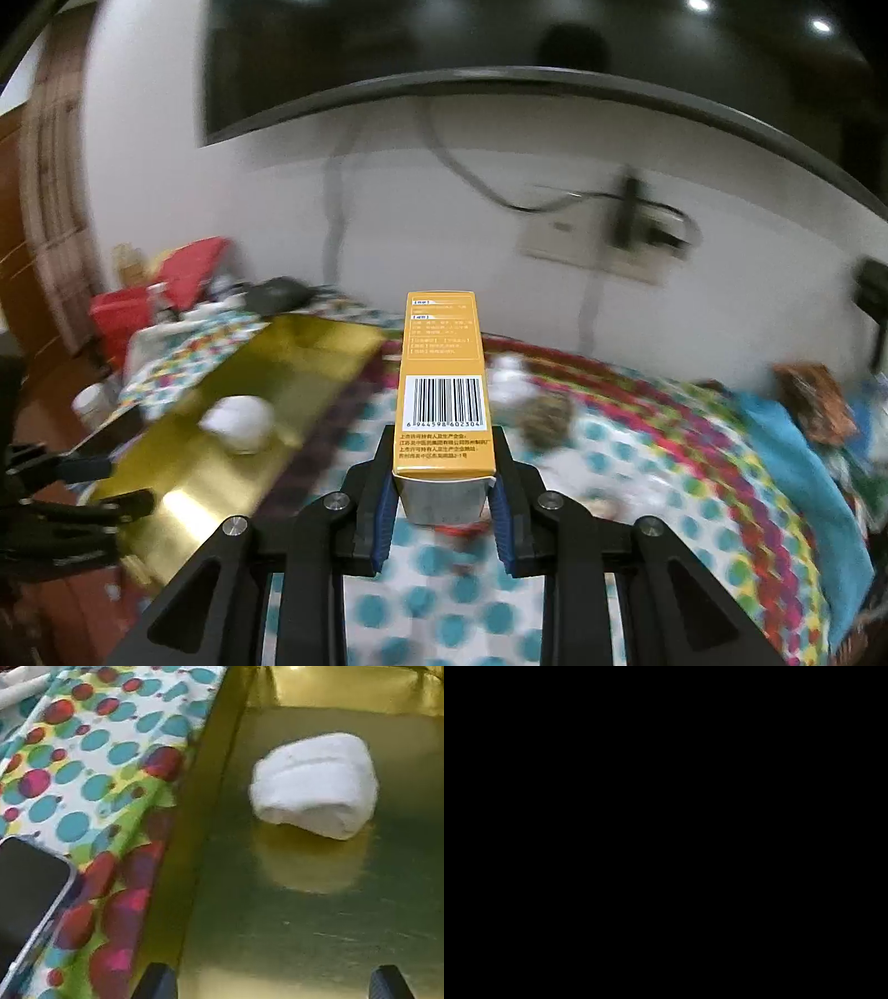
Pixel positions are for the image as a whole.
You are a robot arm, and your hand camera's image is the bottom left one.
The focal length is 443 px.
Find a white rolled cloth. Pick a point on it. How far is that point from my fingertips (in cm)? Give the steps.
Where the fingertips would meet: at (270, 969), depth ≈ 13.1 cm
White rolled cloth: at (316, 785), depth ≈ 20.5 cm
Forward = object depth - fingertip depth = 20.5 - 13.1 = 7.4 cm
Right of the fingertips ≈ 2.1 cm
Down from the fingertips ≈ -6.7 cm
Total distance = √(forward² + right² + down²) = √(7.4² + 2.1² + (-6.7)²) = 10.2 cm
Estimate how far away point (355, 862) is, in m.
0.230
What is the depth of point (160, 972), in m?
0.111
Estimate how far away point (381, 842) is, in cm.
23.6
